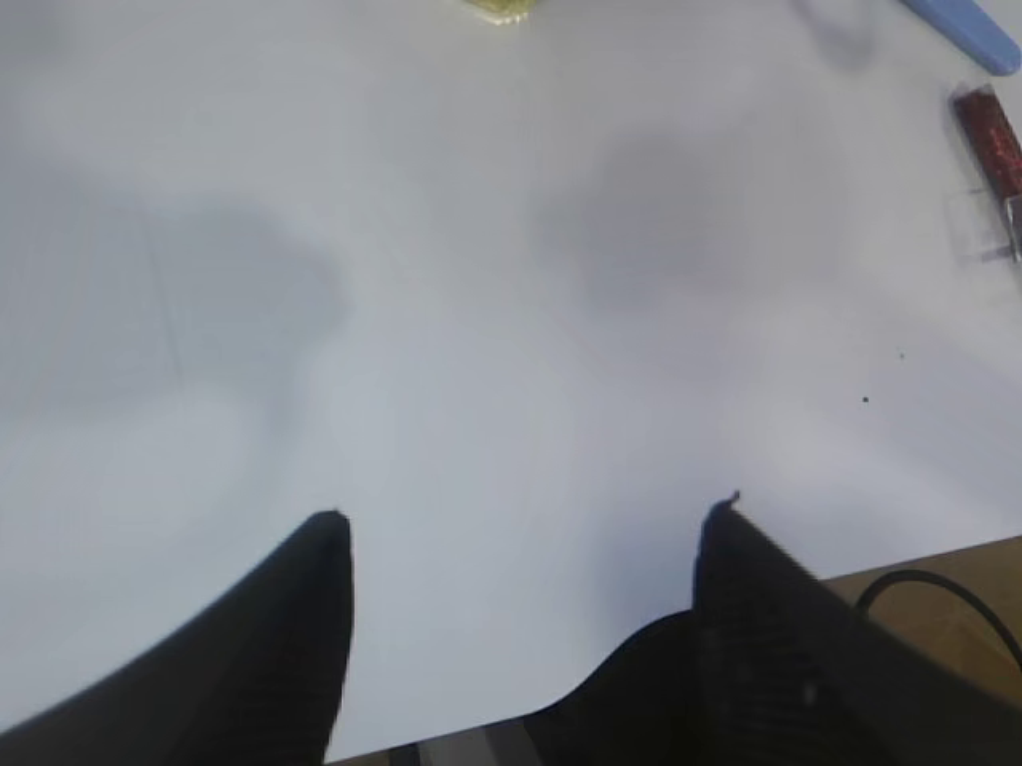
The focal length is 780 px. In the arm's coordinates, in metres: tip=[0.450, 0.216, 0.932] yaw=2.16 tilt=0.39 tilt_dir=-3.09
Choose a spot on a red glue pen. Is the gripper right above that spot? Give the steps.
Red glue pen: pixel (990, 138)
Spot straight below the gripper: (420, 426)
Error right in the picture ≈ 0.227 m
Error up in the picture ≈ 0.116 m
Picture right, in the arm's axes = (cos(yaw), sin(yaw)) = (cos(2.16), sin(2.16)) = (-0.556, 0.831)
Picture up, in the arm's axes = (-sin(yaw), cos(yaw)) = (-0.831, -0.556)
Move = error right × picture right + error up × picture up = 0.227 × (-0.556, 0.831) + 0.116 × (-0.831, -0.556) = (-0.223, 0.124) m
New position = tip + move = (0.450, 0.216) + (-0.223, 0.124) = (0.227, 0.340) m
Distance to move = √((-0.223)² + 0.124²) = 0.255 m
Lined up (within 0.02 m)? 0.255 ≥ 0.02, so no
